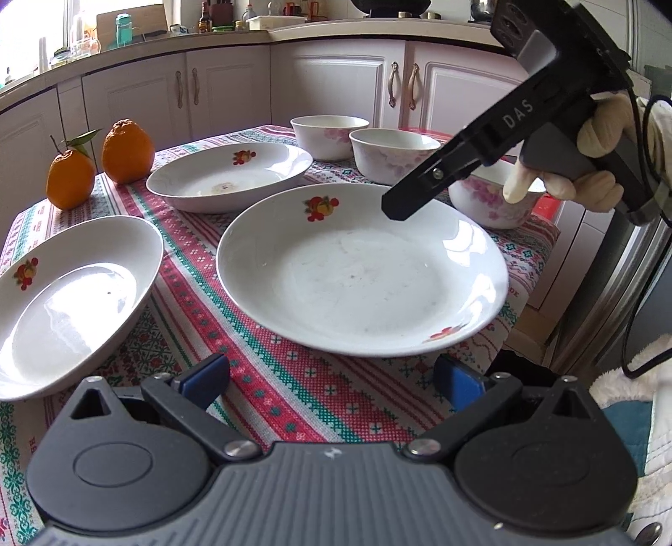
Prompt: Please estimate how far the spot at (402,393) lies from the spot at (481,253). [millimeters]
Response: Roughly 115 millimeters in a straight line.

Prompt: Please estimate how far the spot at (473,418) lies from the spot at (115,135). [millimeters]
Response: Roughly 473 millimeters in a straight line.

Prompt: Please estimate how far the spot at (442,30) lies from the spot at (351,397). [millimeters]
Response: Roughly 857 millimeters in a straight line.

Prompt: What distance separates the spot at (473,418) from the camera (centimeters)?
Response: 6.9 centimeters from the camera.

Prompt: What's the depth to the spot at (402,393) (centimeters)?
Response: Roughly 14.4 centimeters.

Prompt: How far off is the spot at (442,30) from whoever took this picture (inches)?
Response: About 22.2 inches from the camera.

